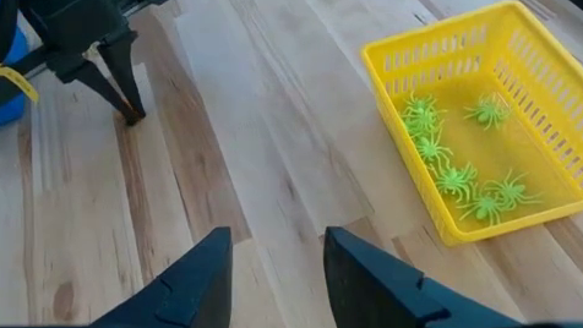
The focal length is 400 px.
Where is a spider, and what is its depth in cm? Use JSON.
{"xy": [490, 113], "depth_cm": 29.2}
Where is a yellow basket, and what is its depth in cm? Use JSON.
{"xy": [488, 52], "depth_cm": 29.6}
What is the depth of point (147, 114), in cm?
37.8
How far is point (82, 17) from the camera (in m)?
0.283
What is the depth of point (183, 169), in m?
0.338
